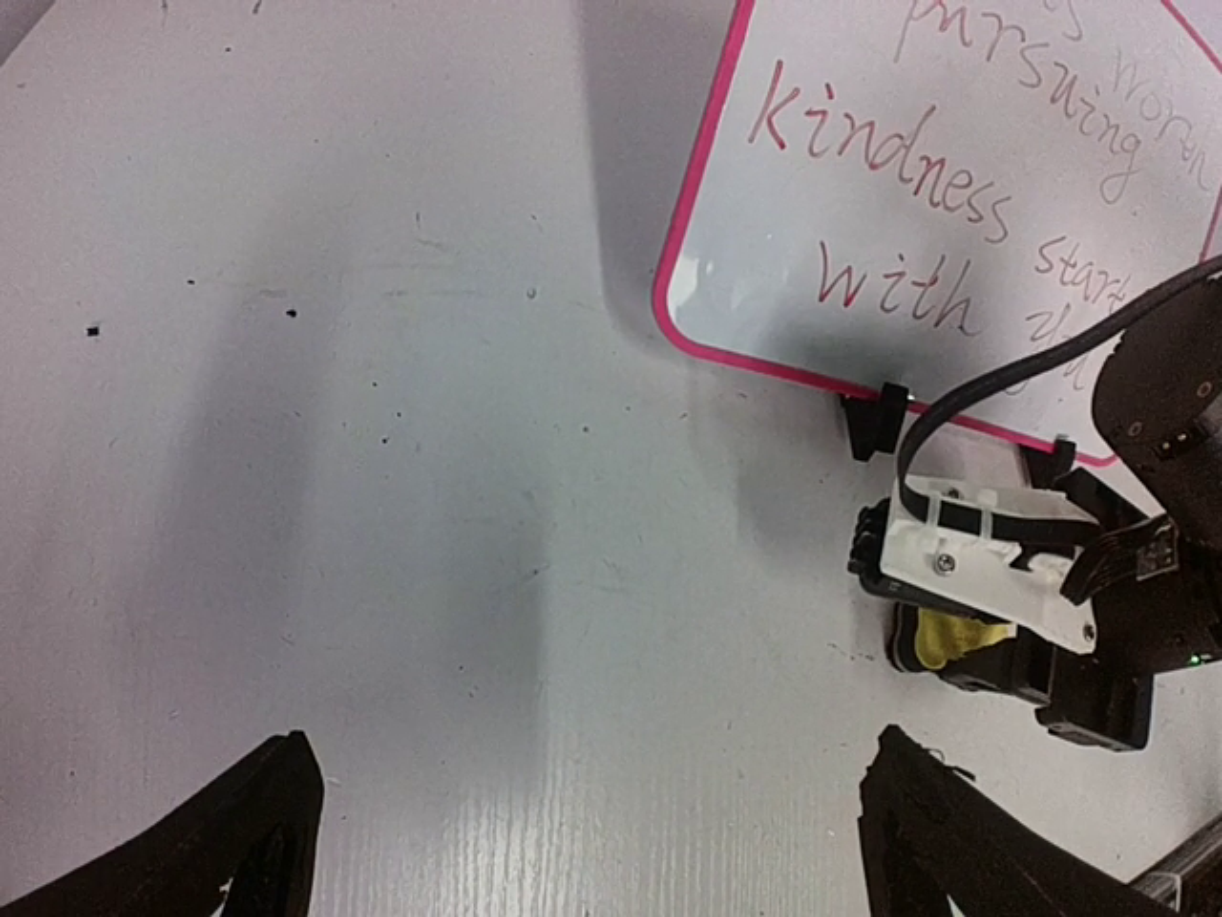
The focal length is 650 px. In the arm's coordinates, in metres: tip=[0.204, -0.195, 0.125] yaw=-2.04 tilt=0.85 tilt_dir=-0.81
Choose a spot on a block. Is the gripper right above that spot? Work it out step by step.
Block: pixel (949, 640)
Going straight down, the gripper lands at: (464, 717)
Offset right in the image ≈ 0.198 m
Offset up in the image ≈ 0.020 m
Image right, in the arm's axes = (cos(yaw), sin(yaw)) = (cos(-2.04), sin(-2.04)) = (-0.452, -0.892)
Image up, in the arm's axes = (-sin(yaw), cos(yaw)) = (0.892, -0.452)
Move = offset right × image right + offset up × image up = 0.198 × (-0.452, -0.892) + 0.020 × (0.892, -0.452) = (-0.072, -0.186) m
Goal = tip + move = (0.204, -0.195) + (-0.072, -0.186) = (0.132, -0.381) m
Length of the move = √((-0.072)² + (-0.186)²) = 0.199 m
Lined up (within 0.02 m)? 0.199 ≥ 0.02, so no
